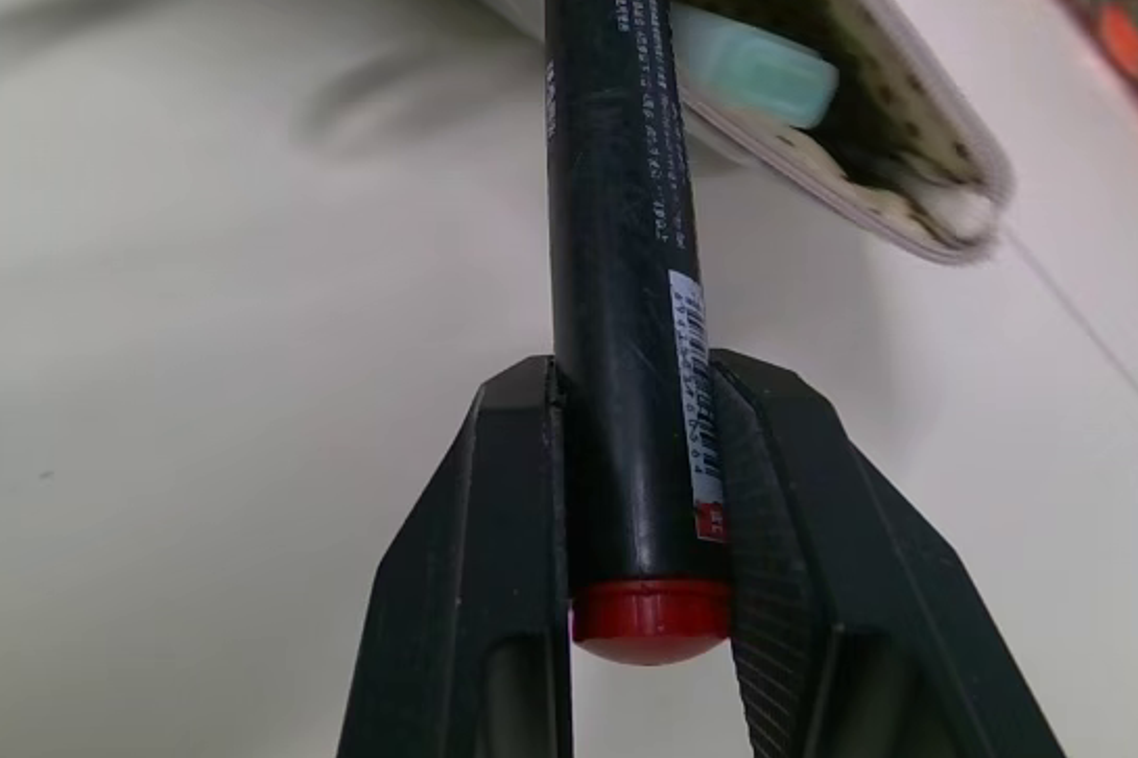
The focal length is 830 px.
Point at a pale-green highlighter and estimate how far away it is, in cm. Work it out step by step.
Location: (748, 67)
Opposite edges: (735, 107), (761, 30)
Apparent span = √((761 − 735)² + (107 − 30)²) = 81 px
True span ≈ 1.5 cm
Distance = focal length × true span / apparent span = 830 × 1.5 / 81 = 15.4 cm
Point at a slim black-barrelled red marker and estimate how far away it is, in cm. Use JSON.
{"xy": [619, 234], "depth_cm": 9.6}
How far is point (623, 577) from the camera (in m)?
0.078
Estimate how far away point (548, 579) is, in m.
0.061
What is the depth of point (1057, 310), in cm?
26.9
